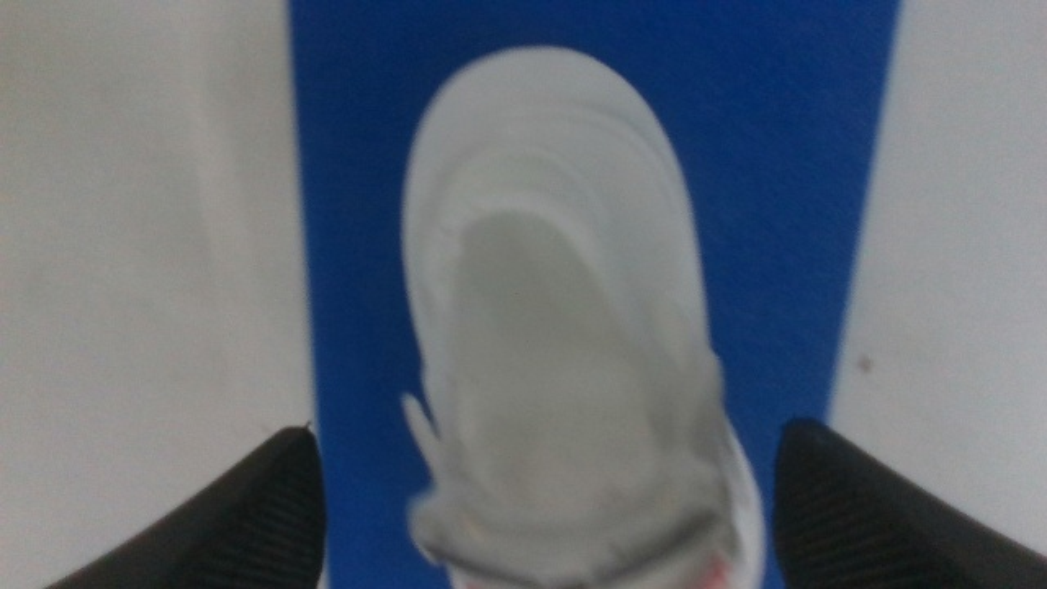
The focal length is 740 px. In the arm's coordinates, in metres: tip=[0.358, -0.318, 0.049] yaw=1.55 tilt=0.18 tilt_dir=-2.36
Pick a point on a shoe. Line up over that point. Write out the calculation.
Shoe: pixel (557, 311)
Where the gripper would land: (566, 410)
Gap right in the picture ≈ -0.001 m
Gap up in the picture ≈ 0.021 m
Picture right, in the arm's axes = (cos(yaw), sin(yaw)) = (cos(1.55), sin(1.55)) = (0.021, 1.000)
Picture up, in the arm's axes = (-sin(yaw), cos(yaw)) = (-1.000, 0.021)
Move = gap right · picture right + gap up · picture up = -0.001 · (0.021, 1.000) + 0.021 · (-1.000, 0.021) = (-0.021, -0.001) m
Target = tip + move = (0.358, -0.318) + (-0.021, -0.001) = (0.337, -0.319) m
Distance to move = √((-0.021)² + (-0.001)²) = 0.021 m
Lined up before moving (within 0.02 m)? 0.021 ≥ 0.02, so no
